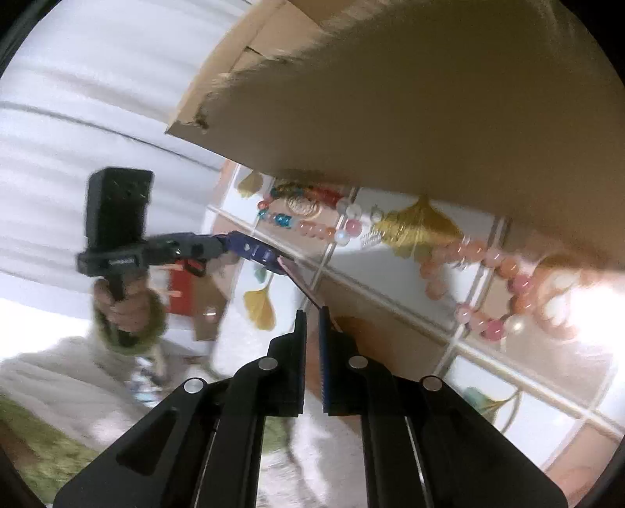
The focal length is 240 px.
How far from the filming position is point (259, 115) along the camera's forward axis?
104 millimetres

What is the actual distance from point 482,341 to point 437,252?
0.06m

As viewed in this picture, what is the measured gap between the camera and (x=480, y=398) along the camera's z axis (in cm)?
8.8

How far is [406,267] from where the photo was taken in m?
0.14

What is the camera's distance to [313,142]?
0.399 feet

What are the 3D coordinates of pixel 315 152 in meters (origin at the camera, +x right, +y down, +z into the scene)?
(0.003, -0.064, 0.135)

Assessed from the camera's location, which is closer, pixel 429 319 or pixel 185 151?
pixel 429 319

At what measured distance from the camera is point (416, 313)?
0.13 metres

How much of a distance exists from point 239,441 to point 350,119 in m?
0.12

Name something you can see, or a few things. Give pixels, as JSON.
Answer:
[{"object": "pink-orange bead bracelet", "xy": [488, 289]}]

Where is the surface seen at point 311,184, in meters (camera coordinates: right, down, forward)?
(0.002, -0.066, 0.206)

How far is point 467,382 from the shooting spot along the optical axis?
0.10m

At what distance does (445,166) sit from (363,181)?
70 mm

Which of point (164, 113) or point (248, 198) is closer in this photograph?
point (248, 198)

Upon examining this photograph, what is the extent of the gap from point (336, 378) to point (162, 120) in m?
1.30

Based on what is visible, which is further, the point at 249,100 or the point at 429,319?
the point at 429,319

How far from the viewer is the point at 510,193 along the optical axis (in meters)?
0.08

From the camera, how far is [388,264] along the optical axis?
14.5cm
